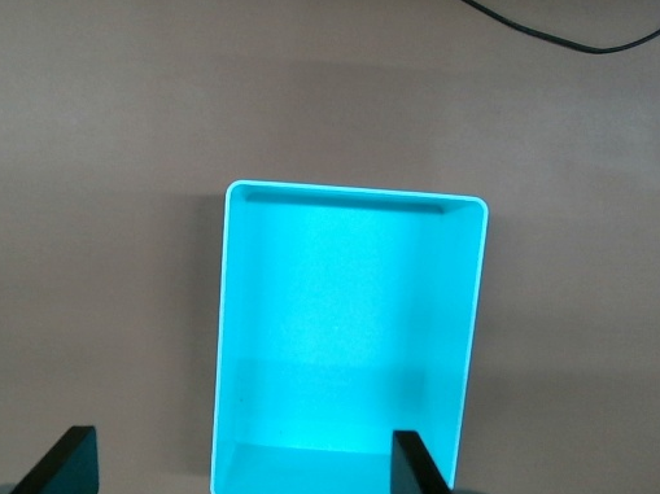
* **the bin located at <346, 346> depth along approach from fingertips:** 40.5 centimetres
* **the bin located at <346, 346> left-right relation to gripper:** right
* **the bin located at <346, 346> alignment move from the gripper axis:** 8.9 centimetres to the right, 9.2 centimetres down
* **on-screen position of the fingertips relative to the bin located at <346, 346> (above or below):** below
